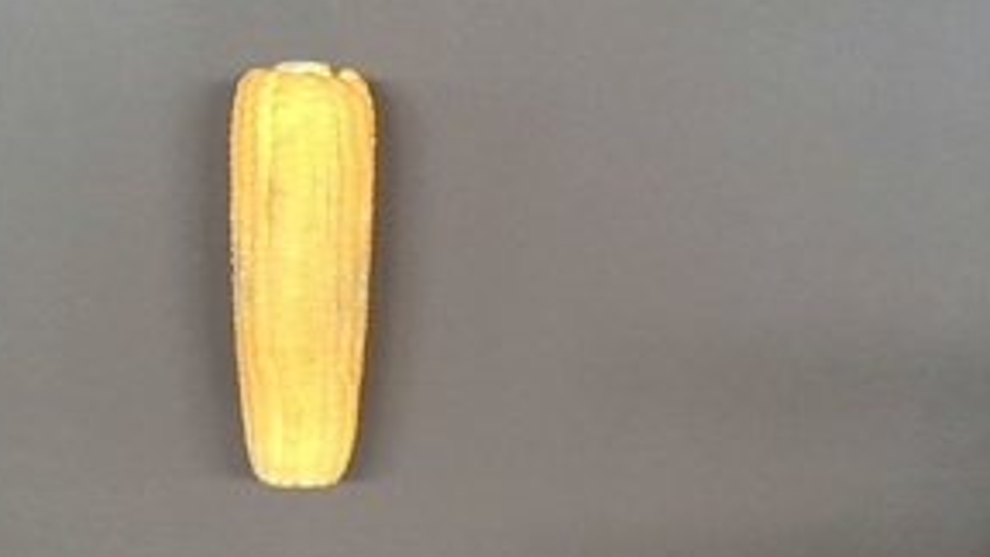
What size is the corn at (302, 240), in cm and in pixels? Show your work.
Physical size ≈ 15.5 cm
Edge pixels: (302, 63), (302, 486)
Size in pixels = 486 − 63 = 423 px
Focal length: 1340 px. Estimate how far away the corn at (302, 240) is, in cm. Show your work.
Distance = focal length × physical size ÷ size in pixels = 1340 × 15.5 ÷ 423 = 49.1 cm
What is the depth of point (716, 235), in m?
0.52
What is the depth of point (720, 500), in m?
0.54
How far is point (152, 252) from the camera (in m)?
0.51
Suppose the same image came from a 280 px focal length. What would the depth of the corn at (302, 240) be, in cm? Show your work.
Distance = focal length × physical size ÷ size in pixels = 280 × 15.5 ÷ 423 = 10.3 cm
